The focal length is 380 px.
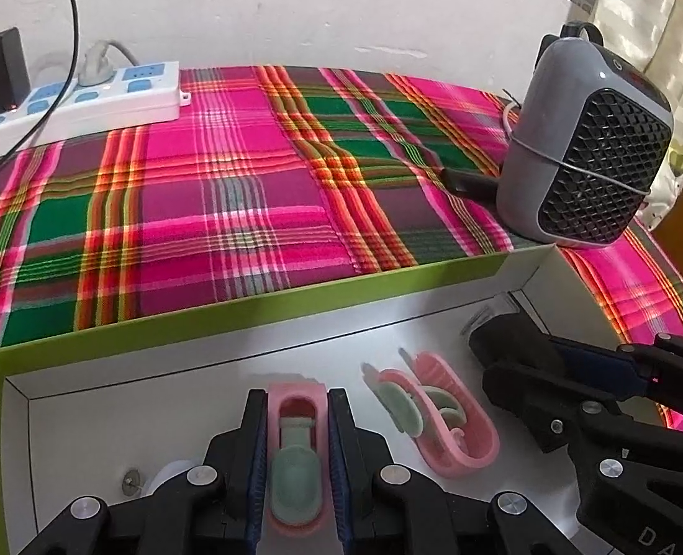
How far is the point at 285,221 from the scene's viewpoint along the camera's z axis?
0.189m

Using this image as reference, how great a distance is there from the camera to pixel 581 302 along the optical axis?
15.6 centimetres

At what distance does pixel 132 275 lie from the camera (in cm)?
14.7

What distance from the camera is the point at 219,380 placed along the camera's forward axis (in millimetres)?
126

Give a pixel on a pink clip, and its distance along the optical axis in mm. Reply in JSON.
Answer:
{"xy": [294, 468], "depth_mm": 92}

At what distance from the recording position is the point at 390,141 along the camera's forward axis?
0.270m

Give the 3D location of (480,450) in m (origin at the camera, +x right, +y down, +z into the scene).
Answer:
(0.049, 0.057, 0.114)

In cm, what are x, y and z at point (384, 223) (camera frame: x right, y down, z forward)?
(2.4, -2.9, 20.5)

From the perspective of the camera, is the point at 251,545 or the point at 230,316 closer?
the point at 251,545

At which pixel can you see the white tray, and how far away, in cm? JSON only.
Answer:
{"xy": [146, 372], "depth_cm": 11.6}

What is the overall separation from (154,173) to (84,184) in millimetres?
44

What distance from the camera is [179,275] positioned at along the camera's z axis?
6.02 inches

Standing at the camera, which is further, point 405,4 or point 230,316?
point 405,4

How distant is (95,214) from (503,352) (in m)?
0.201

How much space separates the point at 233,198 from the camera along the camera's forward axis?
192mm

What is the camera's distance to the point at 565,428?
9.9cm

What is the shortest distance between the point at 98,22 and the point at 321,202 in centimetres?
36.0

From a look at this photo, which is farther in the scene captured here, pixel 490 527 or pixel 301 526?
pixel 301 526

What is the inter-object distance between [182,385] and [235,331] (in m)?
0.029
